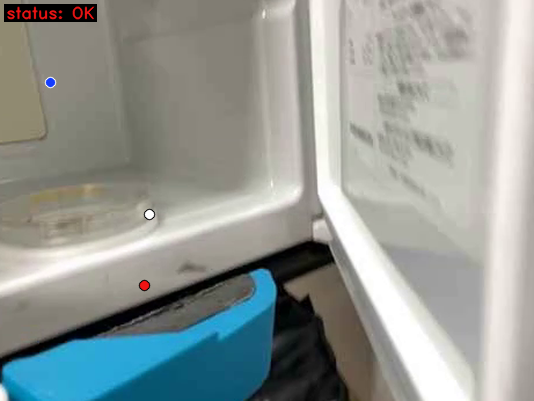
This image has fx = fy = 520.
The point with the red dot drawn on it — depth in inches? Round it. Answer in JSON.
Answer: {"result_in": 11}
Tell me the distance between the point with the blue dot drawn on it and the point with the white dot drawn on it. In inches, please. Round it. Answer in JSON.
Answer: {"result_in": 9}
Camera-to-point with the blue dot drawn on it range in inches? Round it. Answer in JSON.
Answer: {"result_in": 19}
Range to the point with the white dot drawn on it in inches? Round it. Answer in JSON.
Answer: {"result_in": 13}
